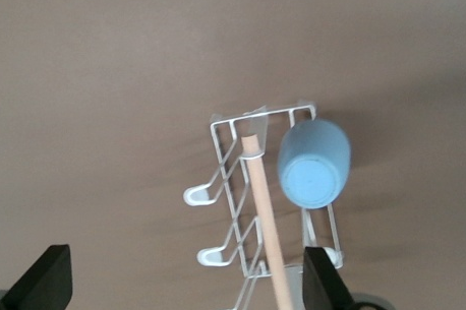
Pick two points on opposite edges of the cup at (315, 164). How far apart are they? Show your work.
Physical size ≈ 7.0 cm
Edge pixels: (277, 164), (350, 164)
Size in pixels = 350 − 277 = 73 px
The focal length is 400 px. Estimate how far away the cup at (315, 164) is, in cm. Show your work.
Depth = focal length × physical size / size in pixels = 400 × 7.0 / 73 = 38.4 cm
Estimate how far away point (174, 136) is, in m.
0.538
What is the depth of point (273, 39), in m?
0.487
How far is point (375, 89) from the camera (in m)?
0.479
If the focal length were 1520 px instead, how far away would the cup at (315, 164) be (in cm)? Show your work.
Depth = focal length × physical size / size in pixels = 1520 × 7.0 / 73 = 145.8 cm
